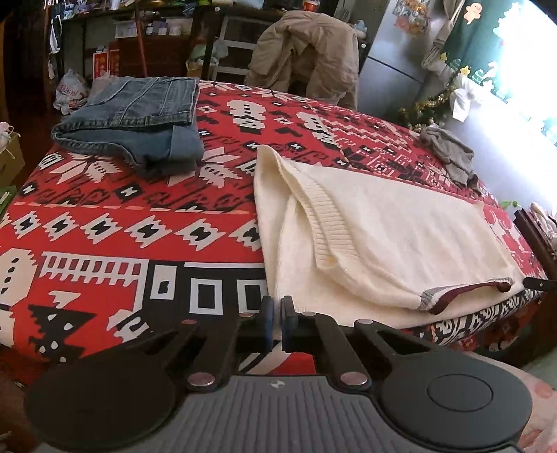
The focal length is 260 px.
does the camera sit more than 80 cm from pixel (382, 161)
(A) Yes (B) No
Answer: (B)
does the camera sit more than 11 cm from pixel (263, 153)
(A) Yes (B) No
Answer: (A)
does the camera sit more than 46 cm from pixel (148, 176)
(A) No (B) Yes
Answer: (A)
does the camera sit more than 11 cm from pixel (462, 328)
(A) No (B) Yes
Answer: (B)
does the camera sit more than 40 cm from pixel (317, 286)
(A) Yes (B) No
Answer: (B)
